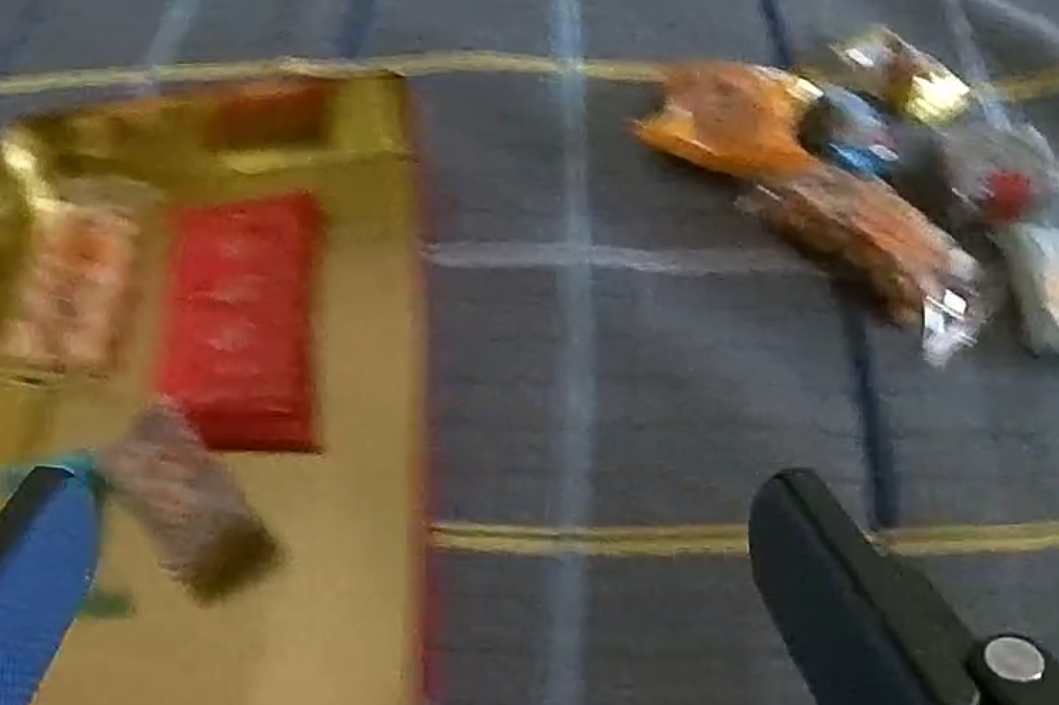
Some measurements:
- check: width of the red packet @ (241,274) < 1 inch?
- No
- Compare the depth of the red packet @ (241,274) and the gold tin tray @ (312,653). Which is farther?
- The red packet
